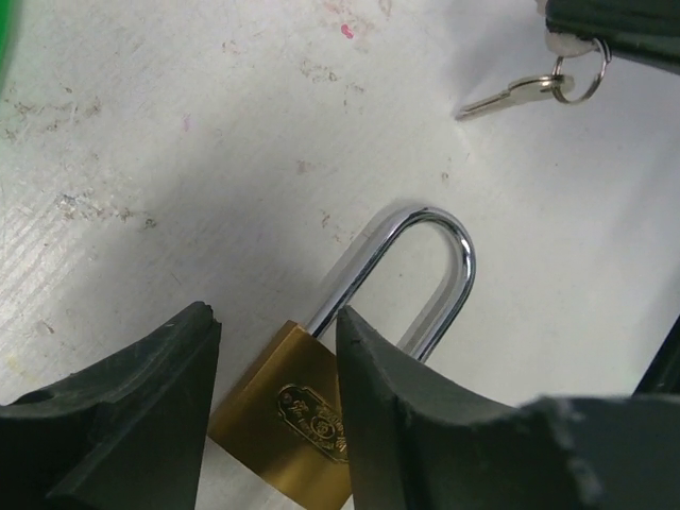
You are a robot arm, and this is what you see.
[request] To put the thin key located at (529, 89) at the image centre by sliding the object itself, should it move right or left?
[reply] left
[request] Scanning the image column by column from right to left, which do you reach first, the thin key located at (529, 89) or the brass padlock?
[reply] the thin key
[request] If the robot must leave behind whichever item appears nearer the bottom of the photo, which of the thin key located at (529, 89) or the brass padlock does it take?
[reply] the thin key
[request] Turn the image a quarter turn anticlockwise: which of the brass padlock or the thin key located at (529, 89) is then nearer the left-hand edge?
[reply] the thin key
